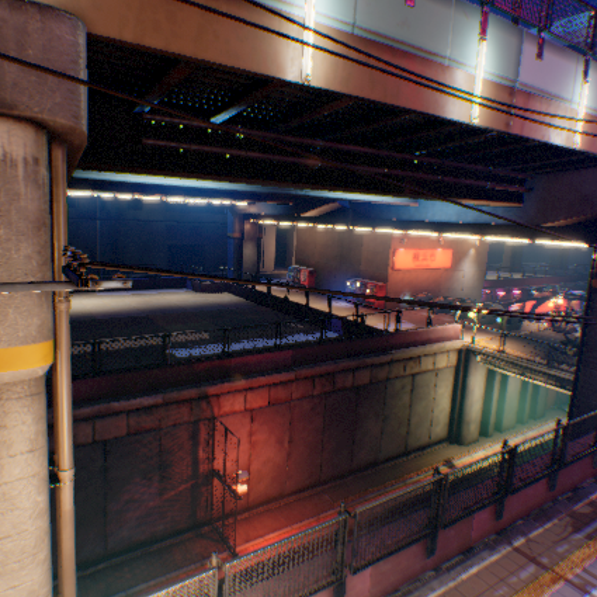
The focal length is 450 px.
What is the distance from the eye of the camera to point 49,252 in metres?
5.75

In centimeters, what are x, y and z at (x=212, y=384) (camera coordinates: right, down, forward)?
(-342, 337, 1764)

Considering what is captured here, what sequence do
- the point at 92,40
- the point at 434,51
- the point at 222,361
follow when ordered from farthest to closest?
1. the point at 222,361
2. the point at 434,51
3. the point at 92,40

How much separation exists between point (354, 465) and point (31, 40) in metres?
22.7

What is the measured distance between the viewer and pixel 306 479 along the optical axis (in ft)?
71.5

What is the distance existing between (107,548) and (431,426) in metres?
18.2

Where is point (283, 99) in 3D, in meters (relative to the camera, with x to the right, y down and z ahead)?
(-0.37, -4.43, 9.85)

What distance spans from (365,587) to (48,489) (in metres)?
5.72

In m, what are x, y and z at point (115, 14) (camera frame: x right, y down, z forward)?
(-2.63, -4.08, 6.19)

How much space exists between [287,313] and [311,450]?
11391 millimetres

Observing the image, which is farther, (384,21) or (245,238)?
(245,238)

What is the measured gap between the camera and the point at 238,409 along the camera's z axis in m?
18.7

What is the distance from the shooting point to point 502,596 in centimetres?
894

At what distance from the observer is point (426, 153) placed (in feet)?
50.6

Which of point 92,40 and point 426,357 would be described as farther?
point 426,357

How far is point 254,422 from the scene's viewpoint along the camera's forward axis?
1938 centimetres

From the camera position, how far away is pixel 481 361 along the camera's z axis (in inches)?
1069

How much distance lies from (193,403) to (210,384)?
3.23ft

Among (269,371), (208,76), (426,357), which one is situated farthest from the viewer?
(426,357)

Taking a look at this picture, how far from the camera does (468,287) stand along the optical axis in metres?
40.5

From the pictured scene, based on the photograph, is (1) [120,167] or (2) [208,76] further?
(1) [120,167]

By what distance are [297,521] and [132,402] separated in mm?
9194

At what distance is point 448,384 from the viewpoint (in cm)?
2711
